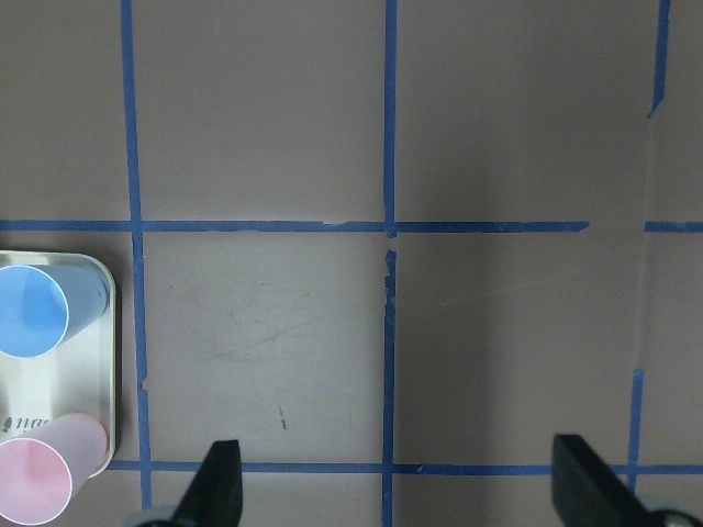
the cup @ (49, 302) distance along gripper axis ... 30.1 centimetres
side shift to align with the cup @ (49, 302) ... left by 29.2 centimetres
